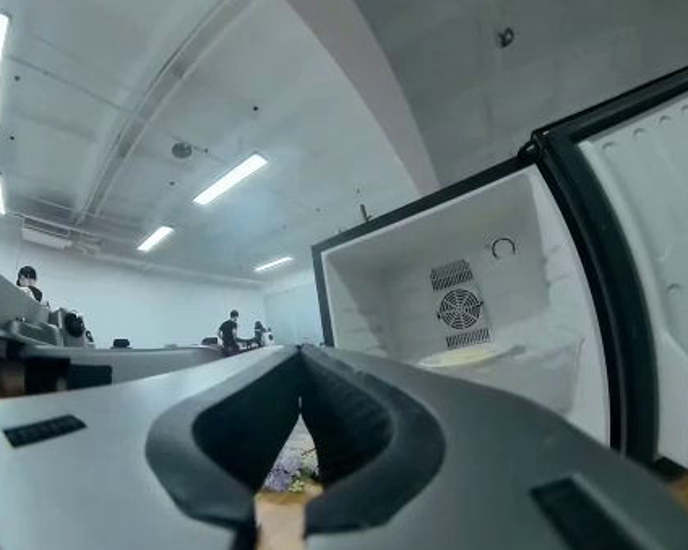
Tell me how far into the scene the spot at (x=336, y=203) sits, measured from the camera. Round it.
Approximately 431 cm.
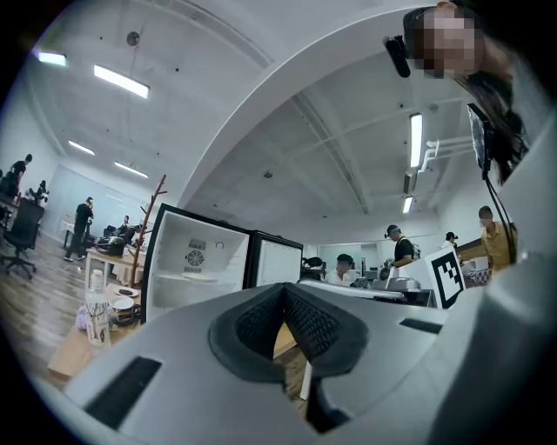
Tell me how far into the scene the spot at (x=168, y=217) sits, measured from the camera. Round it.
Approximately 40 cm.
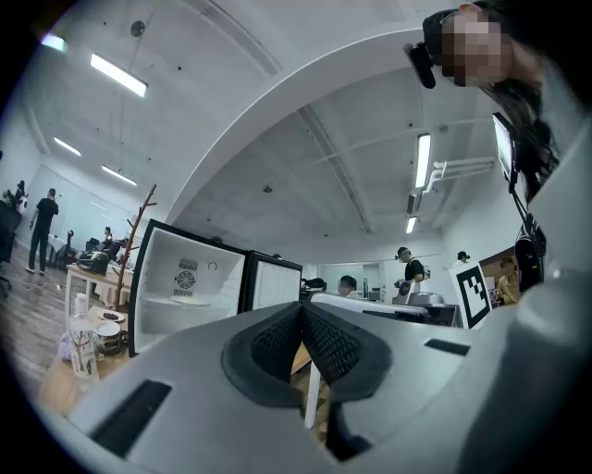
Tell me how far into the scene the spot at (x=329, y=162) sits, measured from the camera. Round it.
Approximately 241 cm.
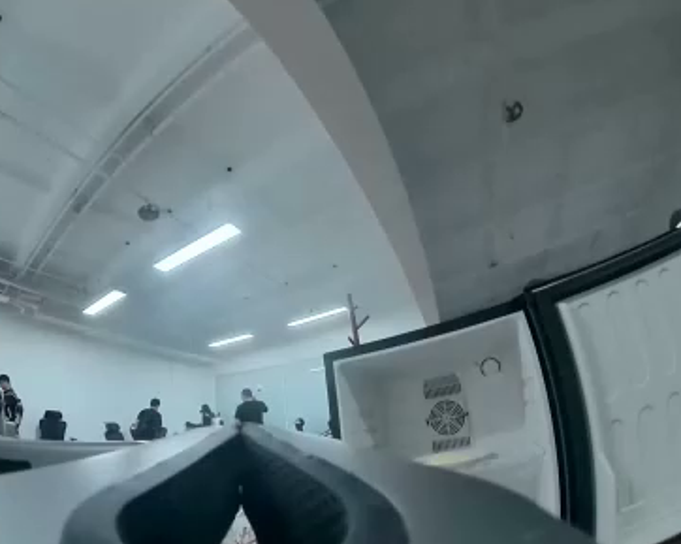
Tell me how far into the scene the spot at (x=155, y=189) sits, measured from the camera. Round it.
Approximately 248 cm.
